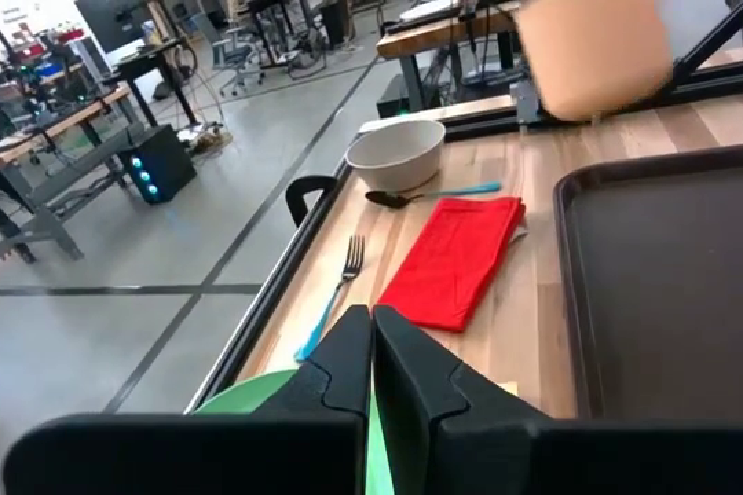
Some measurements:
How big is the sideways gap from the hand to the red cloth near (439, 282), and which way?
A. 109 mm left
B. 109 mm right
Answer:
B. 109 mm right
What's the approach distance from the fingertips to the red cloth?
A. 2933 mm
B. 1482 mm
C. 378 mm
D. 749 mm
Answer:
C. 378 mm
